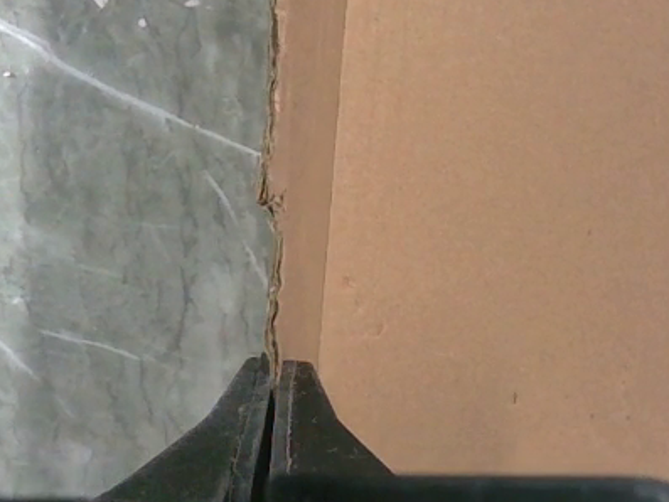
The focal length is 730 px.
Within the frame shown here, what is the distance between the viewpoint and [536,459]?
20.7cm

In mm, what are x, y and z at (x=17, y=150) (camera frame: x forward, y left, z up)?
(220, 96, 30)

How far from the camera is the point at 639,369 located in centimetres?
21.8

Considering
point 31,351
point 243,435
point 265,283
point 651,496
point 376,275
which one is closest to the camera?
point 651,496

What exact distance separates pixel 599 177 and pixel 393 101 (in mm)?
67

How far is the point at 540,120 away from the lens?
0.211 m

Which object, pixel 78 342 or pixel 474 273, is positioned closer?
pixel 474 273

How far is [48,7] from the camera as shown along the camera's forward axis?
22.3 cm

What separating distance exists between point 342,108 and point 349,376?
0.229ft

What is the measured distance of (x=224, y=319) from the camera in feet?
0.786

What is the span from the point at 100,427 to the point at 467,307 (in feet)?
0.395

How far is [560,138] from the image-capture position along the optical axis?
0.697ft

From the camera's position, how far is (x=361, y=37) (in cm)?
19.5

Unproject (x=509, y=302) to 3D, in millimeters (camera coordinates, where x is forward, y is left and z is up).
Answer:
(206, -49, -15)

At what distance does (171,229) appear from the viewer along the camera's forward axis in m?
0.234

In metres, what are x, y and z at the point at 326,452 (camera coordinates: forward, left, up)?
(0.093, 0.001, -0.026)

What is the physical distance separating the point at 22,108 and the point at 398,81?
0.373ft

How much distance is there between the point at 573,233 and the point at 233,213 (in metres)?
0.106

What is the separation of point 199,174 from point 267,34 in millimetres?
51

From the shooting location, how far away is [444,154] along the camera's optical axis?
20.2cm

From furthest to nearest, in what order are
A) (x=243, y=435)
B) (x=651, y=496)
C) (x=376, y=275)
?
1. (x=376, y=275)
2. (x=243, y=435)
3. (x=651, y=496)

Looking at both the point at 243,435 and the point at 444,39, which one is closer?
the point at 243,435
